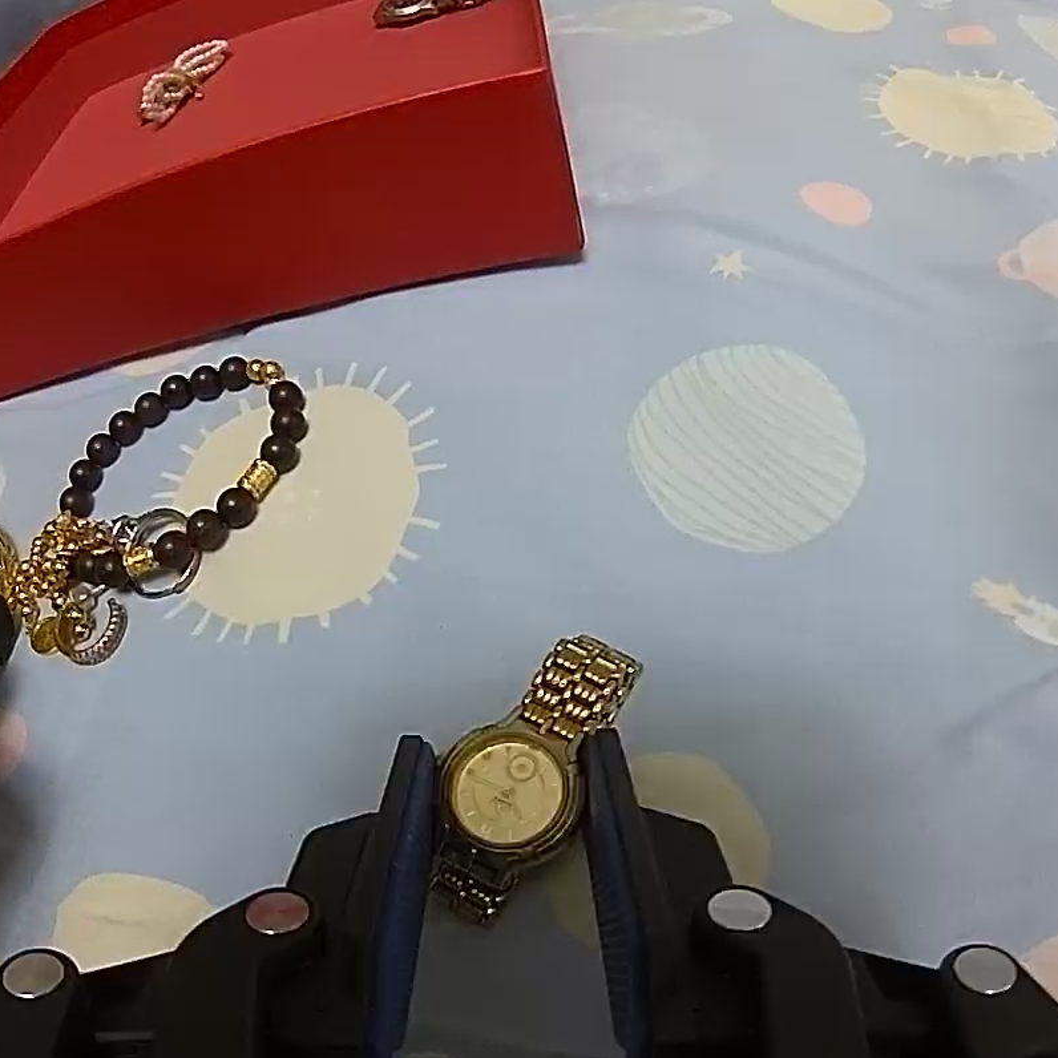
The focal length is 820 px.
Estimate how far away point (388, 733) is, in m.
0.138
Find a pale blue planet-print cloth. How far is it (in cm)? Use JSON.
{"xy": [1038, 422], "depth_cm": 14.0}
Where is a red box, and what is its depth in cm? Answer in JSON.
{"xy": [352, 157], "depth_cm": 15.9}
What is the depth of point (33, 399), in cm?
20.9
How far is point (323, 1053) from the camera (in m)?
0.064
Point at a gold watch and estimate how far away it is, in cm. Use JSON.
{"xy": [515, 782], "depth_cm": 11.5}
